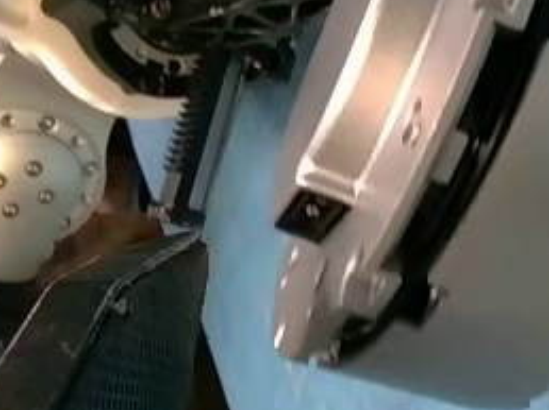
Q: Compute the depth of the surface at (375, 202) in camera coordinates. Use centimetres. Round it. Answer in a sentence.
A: From the lens, the surface at (375, 202) is about 8cm away.
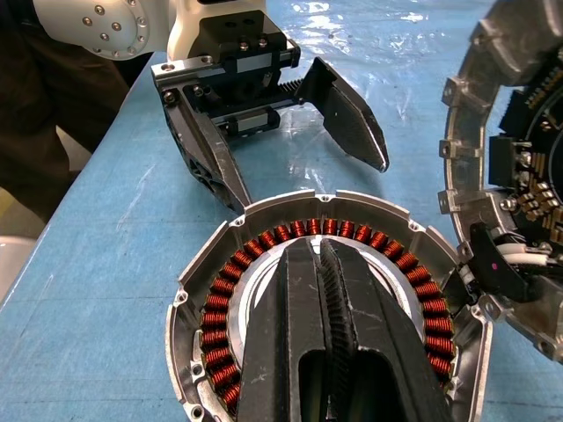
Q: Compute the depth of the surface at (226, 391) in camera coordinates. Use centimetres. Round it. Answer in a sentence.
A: From the lens, the surface at (226, 391) is about 10cm away.
